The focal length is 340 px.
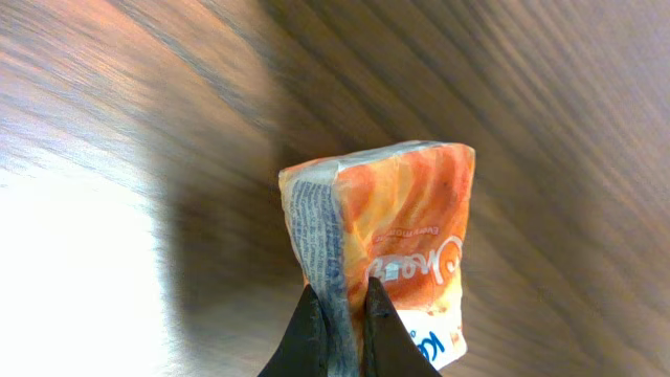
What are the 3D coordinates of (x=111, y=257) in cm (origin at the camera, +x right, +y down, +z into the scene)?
(-6.1, 1.9, 9.3)

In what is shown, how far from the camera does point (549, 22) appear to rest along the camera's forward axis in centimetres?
14.0

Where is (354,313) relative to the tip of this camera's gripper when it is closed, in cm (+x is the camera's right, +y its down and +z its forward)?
(0.5, -0.6, -1.8)

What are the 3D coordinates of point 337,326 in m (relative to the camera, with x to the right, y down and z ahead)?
(0.001, 0.032, 0.078)

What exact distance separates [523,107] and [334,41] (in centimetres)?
8.8

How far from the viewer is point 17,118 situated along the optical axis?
8.1 centimetres

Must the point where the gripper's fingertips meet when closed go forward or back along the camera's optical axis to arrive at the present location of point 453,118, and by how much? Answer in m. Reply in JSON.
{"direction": "forward", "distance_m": 0.034}

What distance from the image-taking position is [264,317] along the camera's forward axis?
11.2 cm

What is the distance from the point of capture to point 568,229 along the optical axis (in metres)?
0.165

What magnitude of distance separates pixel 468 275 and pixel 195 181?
114 mm

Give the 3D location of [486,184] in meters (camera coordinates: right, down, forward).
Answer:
(0.064, -0.001, 0.140)

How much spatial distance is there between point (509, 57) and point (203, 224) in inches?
5.12

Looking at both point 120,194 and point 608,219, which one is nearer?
point 120,194

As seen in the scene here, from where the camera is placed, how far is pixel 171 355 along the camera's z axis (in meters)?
0.102

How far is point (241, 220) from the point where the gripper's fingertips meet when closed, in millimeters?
38

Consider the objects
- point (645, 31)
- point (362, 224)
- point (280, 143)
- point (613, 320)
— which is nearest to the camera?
point (362, 224)

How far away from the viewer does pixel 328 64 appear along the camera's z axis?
10.7 cm

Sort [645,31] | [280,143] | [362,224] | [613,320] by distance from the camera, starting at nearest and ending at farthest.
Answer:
[362,224], [280,143], [645,31], [613,320]

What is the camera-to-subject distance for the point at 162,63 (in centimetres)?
9.0

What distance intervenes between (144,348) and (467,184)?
106 millimetres

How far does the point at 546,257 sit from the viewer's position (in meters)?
0.162

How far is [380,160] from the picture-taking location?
0.084m

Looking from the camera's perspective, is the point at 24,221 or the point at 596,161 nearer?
the point at 24,221

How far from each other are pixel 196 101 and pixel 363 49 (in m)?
0.055

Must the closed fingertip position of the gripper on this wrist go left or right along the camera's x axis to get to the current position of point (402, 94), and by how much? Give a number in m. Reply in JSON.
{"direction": "right", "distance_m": 0.025}
